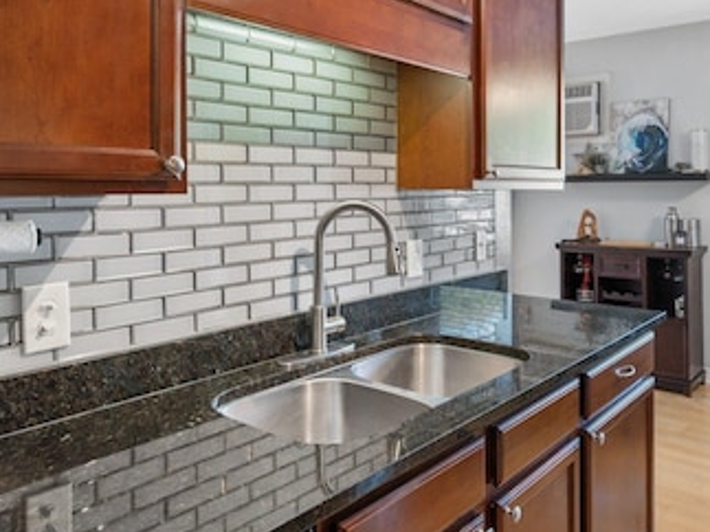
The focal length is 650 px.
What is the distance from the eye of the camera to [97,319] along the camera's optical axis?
4.49 ft

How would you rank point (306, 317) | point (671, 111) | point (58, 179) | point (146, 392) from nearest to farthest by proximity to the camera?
point (58, 179), point (146, 392), point (306, 317), point (671, 111)

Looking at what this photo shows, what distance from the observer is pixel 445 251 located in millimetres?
2278

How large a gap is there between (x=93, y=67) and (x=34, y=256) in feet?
1.49

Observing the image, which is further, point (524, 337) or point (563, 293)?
point (563, 293)

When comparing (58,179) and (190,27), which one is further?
(190,27)

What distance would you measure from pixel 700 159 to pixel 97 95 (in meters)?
3.99

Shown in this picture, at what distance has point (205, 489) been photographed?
102cm

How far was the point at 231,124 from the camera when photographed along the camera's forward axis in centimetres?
159

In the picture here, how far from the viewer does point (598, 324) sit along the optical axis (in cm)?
193

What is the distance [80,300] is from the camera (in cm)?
134

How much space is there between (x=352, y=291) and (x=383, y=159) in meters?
0.42

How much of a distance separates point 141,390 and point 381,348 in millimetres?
622

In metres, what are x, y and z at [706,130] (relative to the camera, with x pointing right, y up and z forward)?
(2.33, 0.89, 4.01)

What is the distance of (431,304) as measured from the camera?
2.19 m

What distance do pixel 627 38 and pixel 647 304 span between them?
188 centimetres

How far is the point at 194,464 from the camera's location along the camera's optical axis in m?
1.10

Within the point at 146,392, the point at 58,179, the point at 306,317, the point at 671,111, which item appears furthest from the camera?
the point at 671,111

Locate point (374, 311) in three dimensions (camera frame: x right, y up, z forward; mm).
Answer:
(66, -129, 1983)

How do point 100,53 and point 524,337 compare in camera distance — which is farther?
point 524,337

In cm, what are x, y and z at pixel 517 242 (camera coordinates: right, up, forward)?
(133, 19, 518)

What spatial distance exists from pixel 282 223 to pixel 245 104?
0.32 m

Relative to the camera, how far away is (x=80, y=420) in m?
1.30
